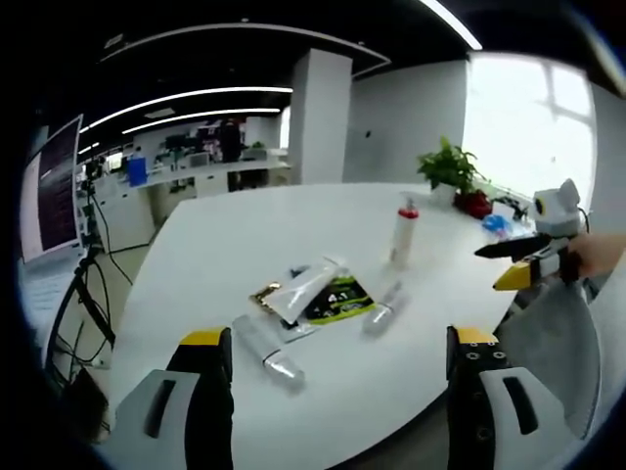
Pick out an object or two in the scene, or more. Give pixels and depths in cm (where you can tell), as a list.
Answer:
- white tube (305,287): 32.5 cm
- white pump bottle (402,230): 40.9 cm
- white table (245,245): 49.8 cm
- clear bottle (268,352)
- potted plant (452,166): 92.5 cm
- stand (67,311)

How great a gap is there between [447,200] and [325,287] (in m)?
0.94

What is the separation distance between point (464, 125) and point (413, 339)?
261.9 cm

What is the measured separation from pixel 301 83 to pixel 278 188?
2275mm

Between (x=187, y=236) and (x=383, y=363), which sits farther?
(x=187, y=236)

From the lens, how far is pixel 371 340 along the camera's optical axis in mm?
271

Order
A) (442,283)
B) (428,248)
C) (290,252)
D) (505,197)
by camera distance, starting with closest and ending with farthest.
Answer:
1. (442,283)
2. (290,252)
3. (428,248)
4. (505,197)

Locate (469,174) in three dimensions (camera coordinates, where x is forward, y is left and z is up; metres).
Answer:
(0.916, -0.751, 0.366)

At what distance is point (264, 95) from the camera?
172.88 inches

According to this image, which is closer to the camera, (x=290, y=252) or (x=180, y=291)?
(x=180, y=291)

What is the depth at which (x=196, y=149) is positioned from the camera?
367.5 centimetres

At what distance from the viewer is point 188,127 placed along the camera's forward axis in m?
4.04

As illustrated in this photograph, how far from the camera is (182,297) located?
30.0cm

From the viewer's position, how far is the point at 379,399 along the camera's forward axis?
0.18m

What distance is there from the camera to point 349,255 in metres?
0.49

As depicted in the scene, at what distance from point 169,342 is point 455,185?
1220 millimetres

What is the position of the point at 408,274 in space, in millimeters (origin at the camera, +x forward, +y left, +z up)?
(429, -164, -73)

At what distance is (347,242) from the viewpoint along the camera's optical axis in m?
0.55
